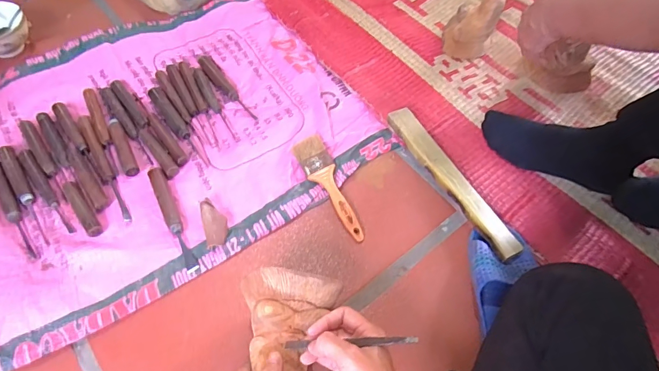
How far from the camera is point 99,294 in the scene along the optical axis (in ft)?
1.69

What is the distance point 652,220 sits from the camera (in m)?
0.60

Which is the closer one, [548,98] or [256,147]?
[256,147]

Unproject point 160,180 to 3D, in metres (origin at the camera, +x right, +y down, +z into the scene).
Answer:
(-0.246, -0.007, 0.592)

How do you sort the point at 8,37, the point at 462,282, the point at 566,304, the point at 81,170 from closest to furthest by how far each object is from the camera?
the point at 566,304 → the point at 462,282 → the point at 81,170 → the point at 8,37

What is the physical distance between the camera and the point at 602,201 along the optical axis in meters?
0.61

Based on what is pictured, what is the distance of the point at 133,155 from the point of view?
619 mm

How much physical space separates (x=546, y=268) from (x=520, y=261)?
120 mm

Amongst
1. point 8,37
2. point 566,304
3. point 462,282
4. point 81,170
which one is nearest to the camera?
point 566,304

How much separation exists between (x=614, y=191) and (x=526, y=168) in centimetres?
12.5

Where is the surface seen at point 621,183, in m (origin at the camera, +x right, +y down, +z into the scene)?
(0.429, -0.003, 0.597)

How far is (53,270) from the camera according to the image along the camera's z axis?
533 mm

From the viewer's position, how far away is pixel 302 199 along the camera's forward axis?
591 mm

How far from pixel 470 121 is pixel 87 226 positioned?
1.999 ft

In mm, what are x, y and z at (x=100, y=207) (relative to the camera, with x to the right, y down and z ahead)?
(-325, 31, 576)

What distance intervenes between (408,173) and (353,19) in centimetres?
36.5

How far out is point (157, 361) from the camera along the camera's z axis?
485mm

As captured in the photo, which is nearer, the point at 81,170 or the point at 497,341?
the point at 497,341

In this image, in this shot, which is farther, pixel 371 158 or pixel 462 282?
pixel 371 158

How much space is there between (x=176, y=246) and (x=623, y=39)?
0.57 meters

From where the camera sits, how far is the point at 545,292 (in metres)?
0.39

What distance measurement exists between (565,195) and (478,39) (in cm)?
32.4

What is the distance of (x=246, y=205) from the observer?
59.4 centimetres
